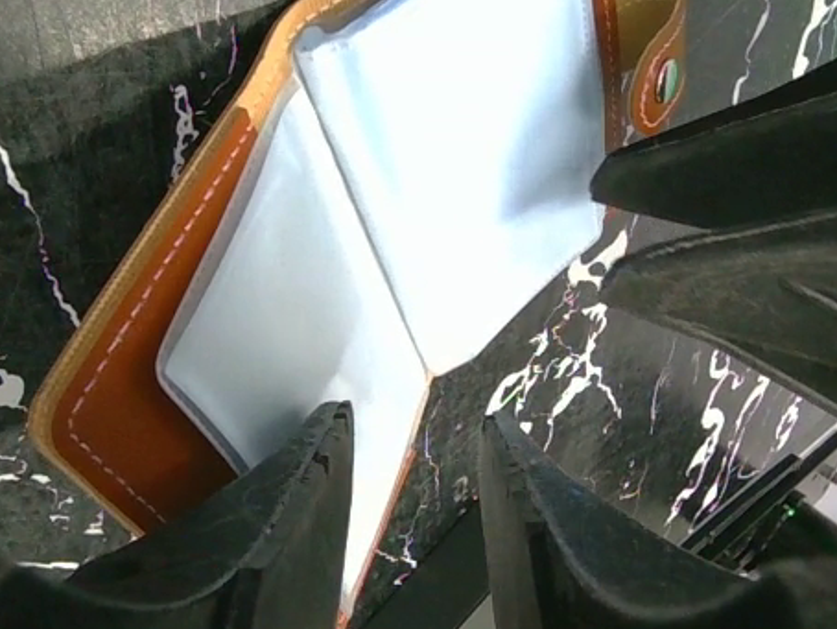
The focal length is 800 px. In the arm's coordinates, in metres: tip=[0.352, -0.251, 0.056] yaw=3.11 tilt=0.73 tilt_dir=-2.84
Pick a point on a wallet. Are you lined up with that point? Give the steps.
Wallet: pixel (377, 211)
Going straight down, the gripper lands at: (344, 362)
Offset right in the image ~ 0.014 m
Offset up in the image ~ 0.027 m
Image right, in the arm's axes = (cos(yaw), sin(yaw)) = (cos(3.11), sin(3.11)) = (-1.000, 0.032)
Image up, in the arm's axes = (-sin(yaw), cos(yaw)) = (-0.032, -1.000)
Move = offset right * image right + offset up * image up = 0.014 * (-1.000, 0.032) + 0.027 * (-0.032, -1.000) = (-0.015, -0.027) m
New position = tip + move = (0.352, -0.251) + (-0.015, -0.027) = (0.337, -0.278) m
Distance to move = sqrt((-0.015)**2 + (-0.027)**2) = 0.031 m
Lined up (within 0.02 m)? 0.031 >= 0.02, so no
